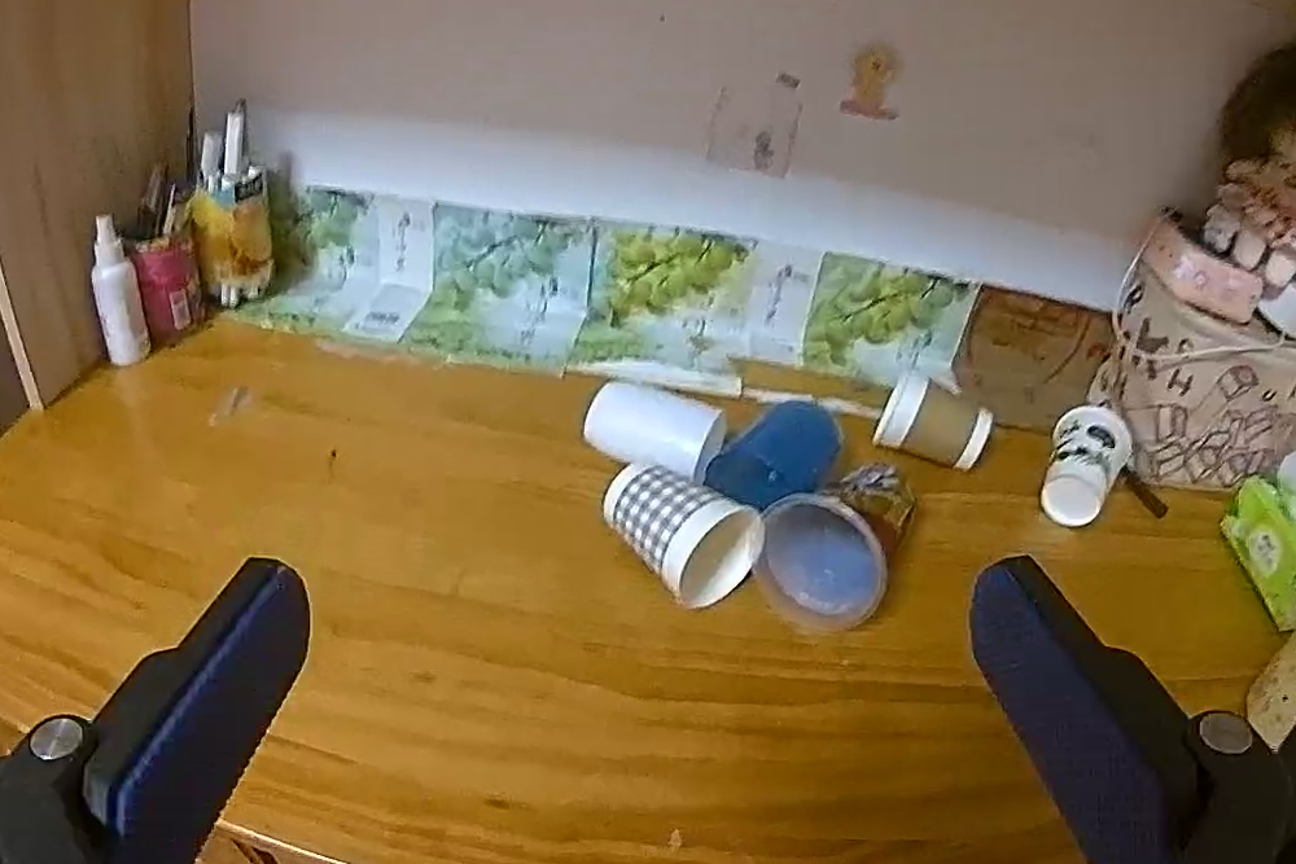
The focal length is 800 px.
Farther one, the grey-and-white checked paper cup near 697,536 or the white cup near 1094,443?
The white cup.
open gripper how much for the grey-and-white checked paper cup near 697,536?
0.058 m.
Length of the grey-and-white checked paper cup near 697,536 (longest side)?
0.101 m.
